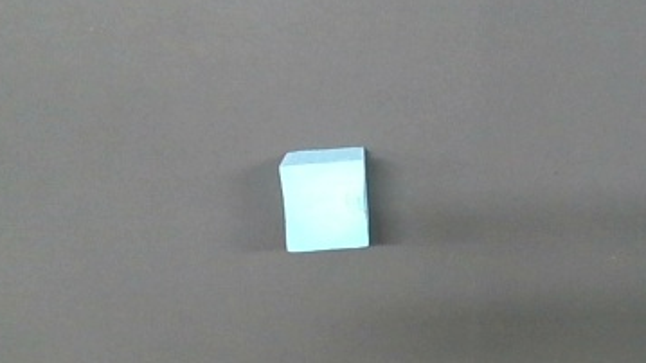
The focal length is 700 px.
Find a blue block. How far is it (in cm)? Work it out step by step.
Location: (323, 182)
Edge pixels: (283, 203), (366, 196)
Apparent size = √((366 − 283)² + (203 − 196)²) = 83 px
Actual size ≈ 5.7 cm
Distance = focal length × actual size / apparent size = 700 × 5.7 / 83 = 48.1 cm
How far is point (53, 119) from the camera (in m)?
0.522
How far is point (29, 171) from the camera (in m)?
0.533
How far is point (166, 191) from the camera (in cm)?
53.7
